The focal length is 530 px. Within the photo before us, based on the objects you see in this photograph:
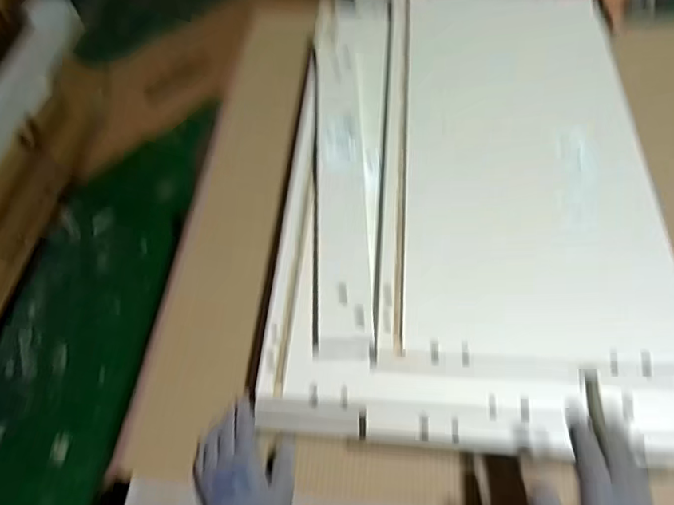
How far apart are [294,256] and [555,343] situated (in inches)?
12.03

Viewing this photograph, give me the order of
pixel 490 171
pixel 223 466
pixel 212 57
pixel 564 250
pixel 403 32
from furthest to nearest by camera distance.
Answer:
pixel 212 57 > pixel 403 32 > pixel 490 171 > pixel 564 250 > pixel 223 466

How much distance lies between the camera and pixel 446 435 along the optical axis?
542mm

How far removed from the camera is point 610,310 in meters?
0.556

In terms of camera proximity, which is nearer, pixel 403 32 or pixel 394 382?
pixel 394 382

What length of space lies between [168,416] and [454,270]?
0.365 metres

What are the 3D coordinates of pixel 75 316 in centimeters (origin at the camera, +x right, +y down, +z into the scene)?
(-74.2, 18.1, 152.2)

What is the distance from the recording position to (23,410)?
140.5cm

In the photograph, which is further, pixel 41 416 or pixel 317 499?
pixel 41 416

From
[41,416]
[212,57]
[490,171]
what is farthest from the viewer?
[212,57]

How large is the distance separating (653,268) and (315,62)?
54.1 centimetres

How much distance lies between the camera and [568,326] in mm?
565

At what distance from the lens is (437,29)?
857 millimetres

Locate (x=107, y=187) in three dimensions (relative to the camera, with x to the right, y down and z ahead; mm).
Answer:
(-745, -210, 1741)

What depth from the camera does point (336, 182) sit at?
0.688m

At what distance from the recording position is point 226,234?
28.67 inches

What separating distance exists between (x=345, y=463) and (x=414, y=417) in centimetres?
9.1

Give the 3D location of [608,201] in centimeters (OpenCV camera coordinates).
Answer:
(32.5, -6.1, 63.2)

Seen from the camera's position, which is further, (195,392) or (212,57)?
(212,57)

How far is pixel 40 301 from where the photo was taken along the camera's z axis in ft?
5.072

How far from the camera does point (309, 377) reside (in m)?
0.554

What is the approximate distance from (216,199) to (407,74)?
1.098ft

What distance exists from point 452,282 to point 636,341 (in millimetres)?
194
